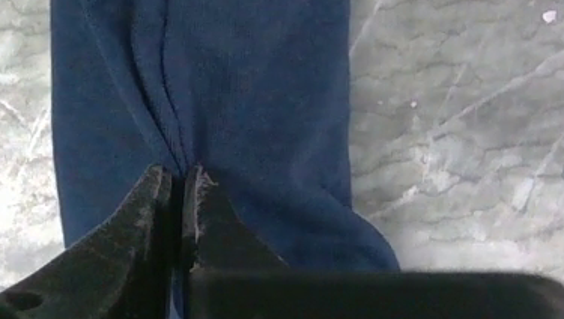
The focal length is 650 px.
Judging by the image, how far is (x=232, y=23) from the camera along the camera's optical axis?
172mm

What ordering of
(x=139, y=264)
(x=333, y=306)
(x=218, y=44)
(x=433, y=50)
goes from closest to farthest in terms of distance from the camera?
1. (x=333, y=306)
2. (x=139, y=264)
3. (x=218, y=44)
4. (x=433, y=50)

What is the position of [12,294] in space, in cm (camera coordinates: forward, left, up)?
(7.8, 3.3, -1.6)

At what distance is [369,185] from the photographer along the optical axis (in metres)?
0.212

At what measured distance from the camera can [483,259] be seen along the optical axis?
9.00 inches

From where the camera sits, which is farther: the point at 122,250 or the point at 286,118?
the point at 286,118

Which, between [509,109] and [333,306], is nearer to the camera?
[333,306]

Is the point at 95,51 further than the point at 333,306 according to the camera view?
Yes

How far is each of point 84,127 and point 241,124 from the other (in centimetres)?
4.5

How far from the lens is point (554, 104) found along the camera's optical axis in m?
0.213

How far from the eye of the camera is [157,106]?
6.90 inches

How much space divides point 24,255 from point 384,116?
12.0 centimetres

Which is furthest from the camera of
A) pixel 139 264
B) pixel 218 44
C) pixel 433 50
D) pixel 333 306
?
pixel 433 50

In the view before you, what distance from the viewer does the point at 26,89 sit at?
0.182 m

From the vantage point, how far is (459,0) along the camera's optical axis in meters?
0.196

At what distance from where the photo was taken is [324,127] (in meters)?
0.190

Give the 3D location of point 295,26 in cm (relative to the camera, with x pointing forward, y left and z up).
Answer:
(18.1, -0.3, 3.7)

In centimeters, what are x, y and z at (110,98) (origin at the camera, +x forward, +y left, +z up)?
(18.0, 4.9, 1.7)

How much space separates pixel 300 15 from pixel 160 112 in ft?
0.154

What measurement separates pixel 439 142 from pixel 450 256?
41mm

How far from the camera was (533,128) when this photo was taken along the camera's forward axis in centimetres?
21.5

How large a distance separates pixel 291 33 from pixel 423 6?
0.140 ft

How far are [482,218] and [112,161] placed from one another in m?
0.121
